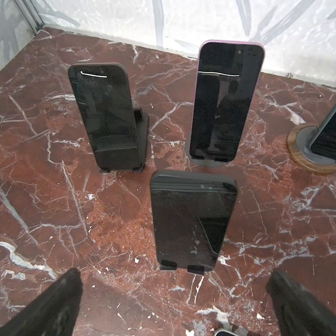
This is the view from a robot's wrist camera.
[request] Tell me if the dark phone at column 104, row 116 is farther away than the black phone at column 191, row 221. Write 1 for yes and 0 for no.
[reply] 1
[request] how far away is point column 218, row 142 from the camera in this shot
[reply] 27.1 cm
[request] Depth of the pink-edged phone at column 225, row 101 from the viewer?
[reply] 23.6 cm
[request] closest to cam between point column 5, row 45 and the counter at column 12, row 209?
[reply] the counter at column 12, row 209
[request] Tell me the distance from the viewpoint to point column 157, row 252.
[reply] 22.2 cm
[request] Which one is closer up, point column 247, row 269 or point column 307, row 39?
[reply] point column 247, row 269
